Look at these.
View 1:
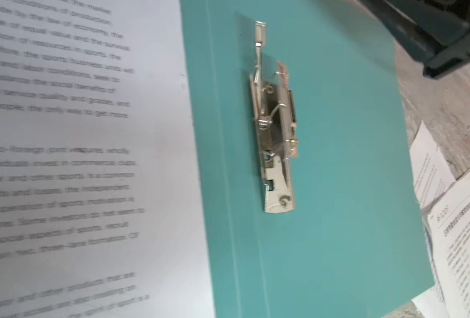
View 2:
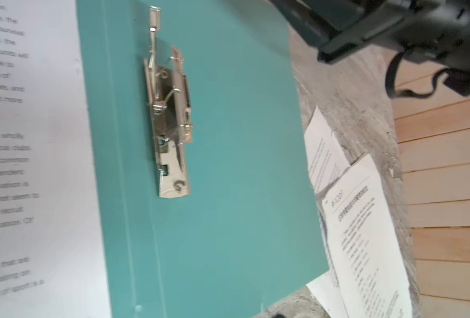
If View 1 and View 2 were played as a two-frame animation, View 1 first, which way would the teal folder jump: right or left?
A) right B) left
B)
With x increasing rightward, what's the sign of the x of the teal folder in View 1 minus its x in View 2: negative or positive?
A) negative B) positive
B)
